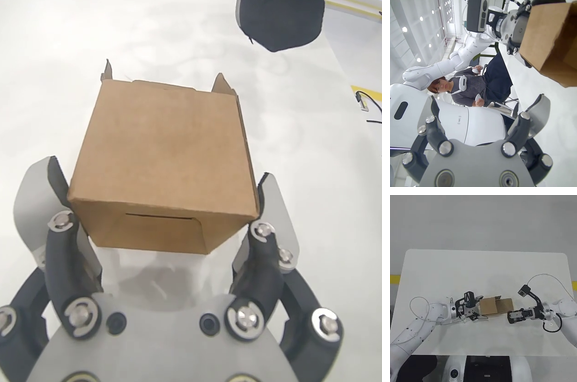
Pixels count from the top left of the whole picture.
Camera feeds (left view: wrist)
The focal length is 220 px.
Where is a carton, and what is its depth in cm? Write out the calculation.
Position in the image: (164, 139)
Edge pixels: (74, 169), (251, 163)
Size in the image = sqrt((251 - 74)^2 + (169 - 163)^2) = 177 px
True size: about 8.3 cm
Distance from the camera = focal length * true size / size in the image = 220 * 8.3 / 177 = 10.3 cm
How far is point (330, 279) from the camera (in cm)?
15.7
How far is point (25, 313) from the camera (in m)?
0.07
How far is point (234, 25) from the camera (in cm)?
37.3
